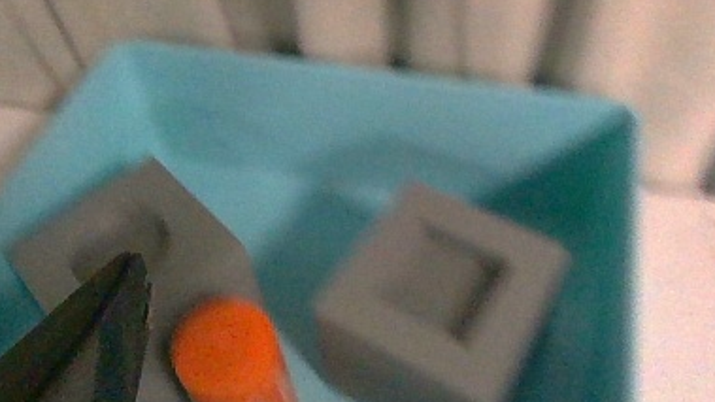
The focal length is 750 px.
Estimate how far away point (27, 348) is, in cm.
7.9
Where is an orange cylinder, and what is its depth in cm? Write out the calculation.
Position in the image: (227, 353)
Edges: (187, 393), (285, 364)
Size in pixels = sqrt((285 - 187)**2 + (393 - 364)**2) = 102 px
Real size ~ 4.3 cm
Depth = focal length * real size / size in pixels = 750 * 4.3 / 102 = 31.6 cm
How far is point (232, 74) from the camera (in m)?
0.454
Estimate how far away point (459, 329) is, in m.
0.334
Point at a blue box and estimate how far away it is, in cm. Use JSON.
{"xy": [297, 148], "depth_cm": 48.0}
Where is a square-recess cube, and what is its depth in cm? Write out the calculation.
Position in the image: (431, 316)
Edges: (336, 274), (525, 356)
Size in pixels = sqrt((525 - 336)**2 + (356 - 274)**2) = 206 px
Real size ~ 9.1 cm
Depth = focal length * real size / size in pixels = 750 * 9.1 / 206 = 33.1 cm
